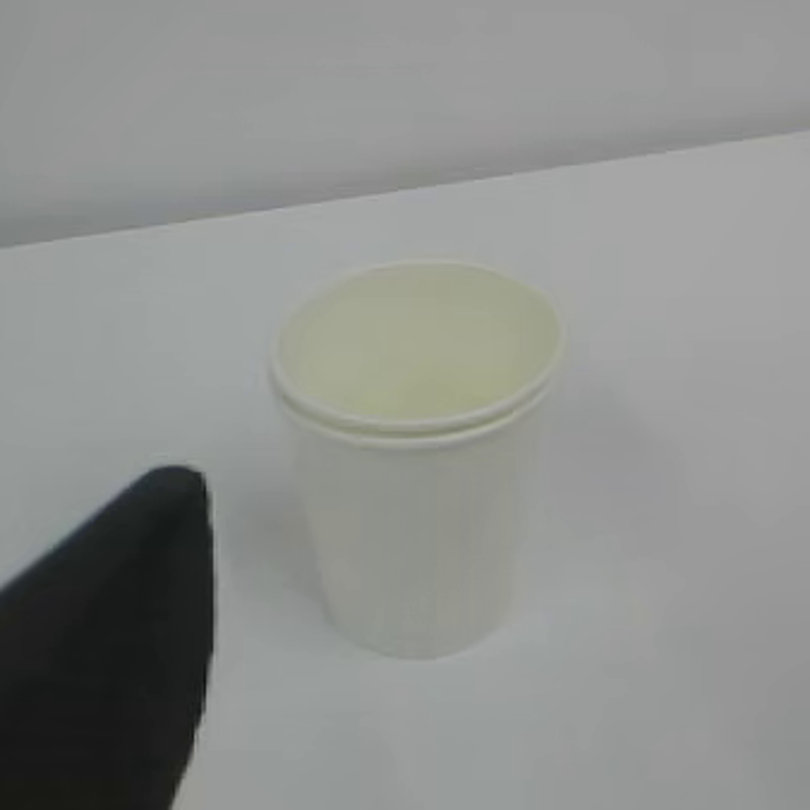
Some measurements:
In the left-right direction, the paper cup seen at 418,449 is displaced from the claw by 1 inch left.
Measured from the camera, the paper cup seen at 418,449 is 10 inches away.
